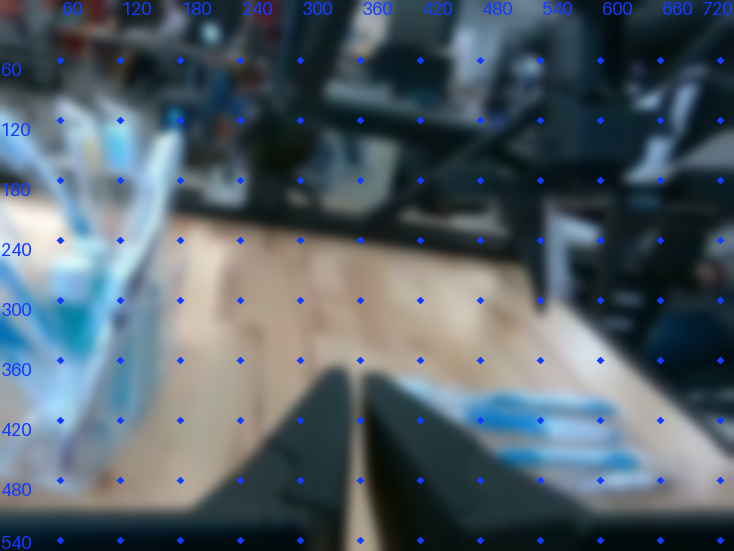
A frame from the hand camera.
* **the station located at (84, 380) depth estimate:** 27.2 cm.
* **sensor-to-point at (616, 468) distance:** 43.1 cm.
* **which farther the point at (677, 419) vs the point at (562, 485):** The point at (677, 419).
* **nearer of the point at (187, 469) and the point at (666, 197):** The point at (187, 469).
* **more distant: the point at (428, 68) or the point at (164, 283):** The point at (428, 68).
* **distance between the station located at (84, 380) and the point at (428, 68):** 122.7 cm.
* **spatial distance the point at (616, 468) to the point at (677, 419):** 13.3 cm.
